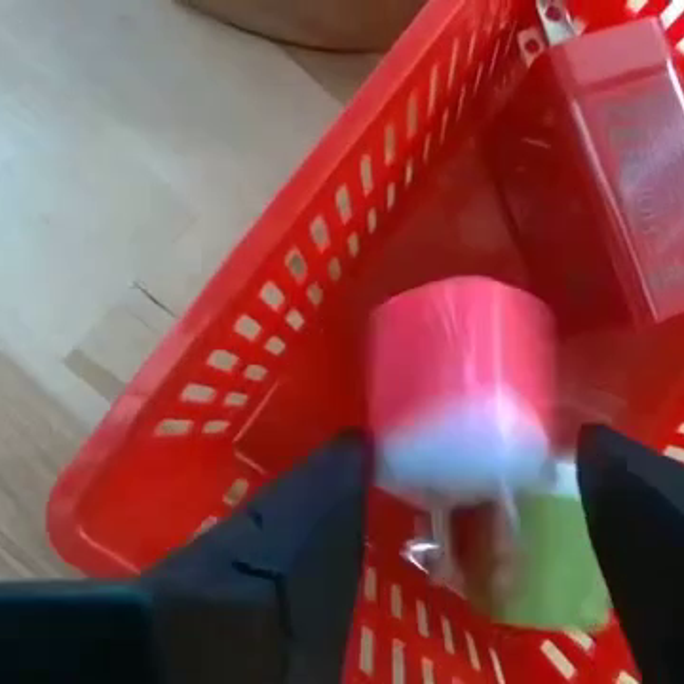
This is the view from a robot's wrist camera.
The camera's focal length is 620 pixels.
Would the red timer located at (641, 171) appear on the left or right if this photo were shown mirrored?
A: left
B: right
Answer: A: left
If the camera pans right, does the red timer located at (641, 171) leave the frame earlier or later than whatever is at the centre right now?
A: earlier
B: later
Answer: B: later
